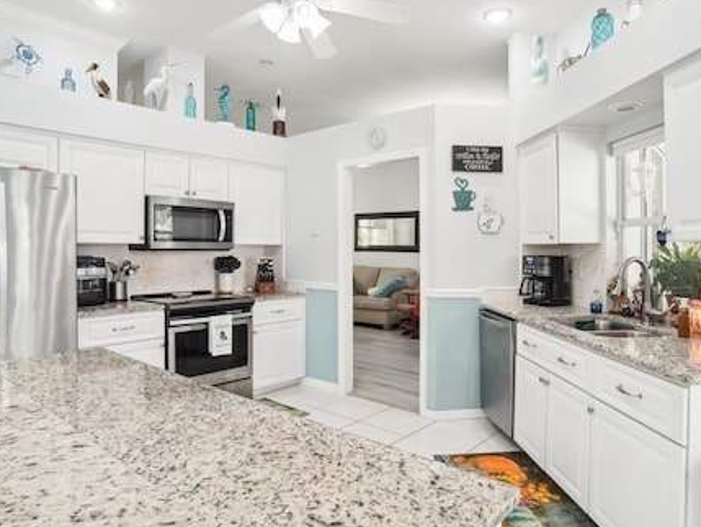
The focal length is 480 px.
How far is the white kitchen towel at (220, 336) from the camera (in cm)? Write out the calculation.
Opposite edges: (221, 315), (220, 356)
True span: about 32.8 cm
Apparent span = sqrt((221 - 220)^2 + (356 - 315)^2) = 41 px
Depth = focal length * true span / apparent span = 480 * 32.8 / 41 = 384.0 cm
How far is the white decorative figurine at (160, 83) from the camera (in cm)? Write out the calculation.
Opposite edges: (167, 63), (159, 110)
True span: about 39.6 cm
Apparent span = sqrt((167 - 159)^2 + (110 - 63)^2) = 48 px
Depth = focal length * true span / apparent span = 480 * 39.6 / 48 = 396.0 cm
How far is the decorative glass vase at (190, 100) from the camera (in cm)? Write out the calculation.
Opposite edges: (190, 82), (190, 118)
True span: about 30.9 cm
Apparent span = 118 - 82 = 36 px
Depth = focal length * true span / apparent span = 480 * 30.9 / 36 = 412.0 cm
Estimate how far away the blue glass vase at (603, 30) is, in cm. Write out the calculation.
Opposite edges: (600, 7), (599, 46)
True span: about 22.5 cm
Apparent span = sqrt((600 - 599)^2 + (46 - 7)^2) = 39 px
Depth = focal length * true span / apparent span = 480 * 22.5 / 39 = 276.9 cm
